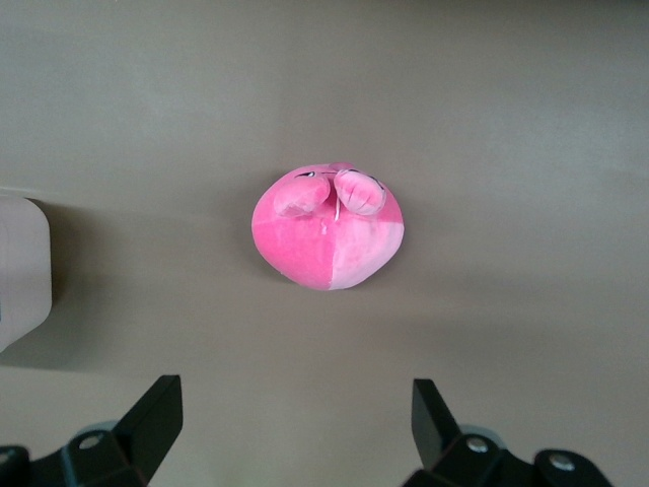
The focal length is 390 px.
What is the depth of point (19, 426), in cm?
61.9
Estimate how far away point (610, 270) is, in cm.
57.3
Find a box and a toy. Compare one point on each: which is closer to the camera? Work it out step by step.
Box: pixel (21, 269), depth ≈ 48.9 cm
Toy: pixel (329, 226), depth ≈ 42.1 cm
Compare the depths: 42.1 < 48.9
Closer: toy
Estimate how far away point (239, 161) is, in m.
0.543
